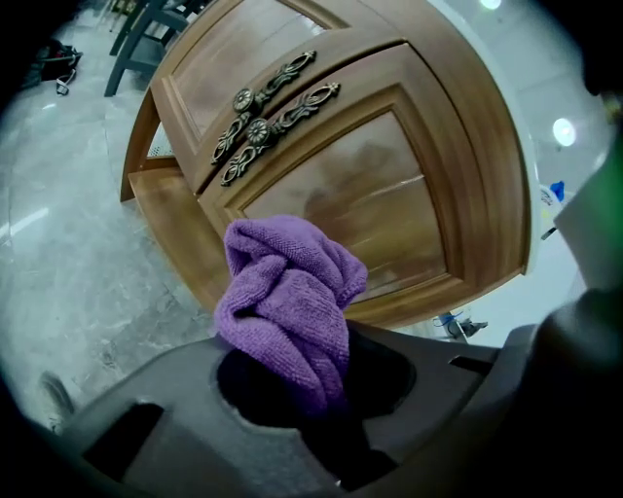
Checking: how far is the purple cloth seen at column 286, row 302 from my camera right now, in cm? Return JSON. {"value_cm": 6.9}
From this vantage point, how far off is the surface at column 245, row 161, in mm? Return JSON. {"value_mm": 124}
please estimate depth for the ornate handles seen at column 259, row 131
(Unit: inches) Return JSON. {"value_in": 3.7}
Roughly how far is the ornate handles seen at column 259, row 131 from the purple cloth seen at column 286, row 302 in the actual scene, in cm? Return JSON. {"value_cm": 12.3}
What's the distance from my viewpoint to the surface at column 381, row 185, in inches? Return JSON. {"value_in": 4.5}
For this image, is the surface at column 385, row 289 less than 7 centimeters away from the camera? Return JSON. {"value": false}
